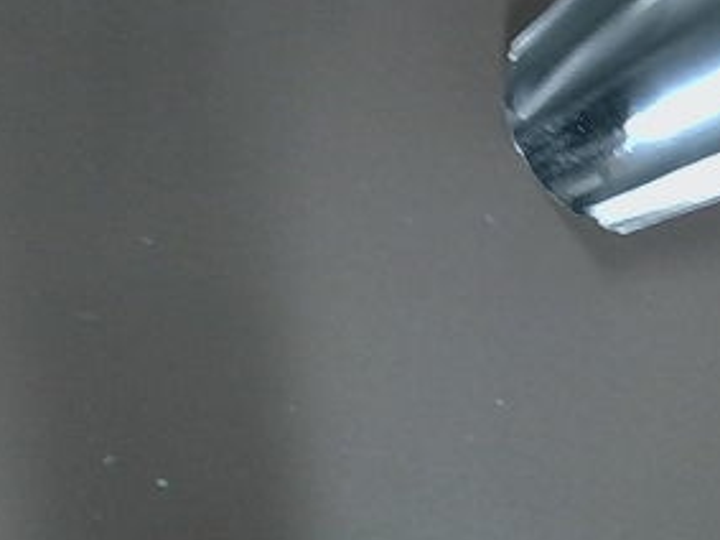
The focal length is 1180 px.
Seen from the camera, the point at (380, 105) lies at a depth of 39.0 centimeters.
Seen from the camera, the point at (309, 143) lies at a depth of 39.3 centimeters.
Seen from the camera, the point at (82, 39) lies at a depth of 39.7 centimeters.
Seen from the camera, the point at (87, 291) lies at a depth of 40.6 centimeters.
Seen from the camera, the point at (67, 518) lies at a depth of 41.5 centimeters.
Seen from the camera, the point at (362, 59) lies at a depth of 38.9 centimeters.
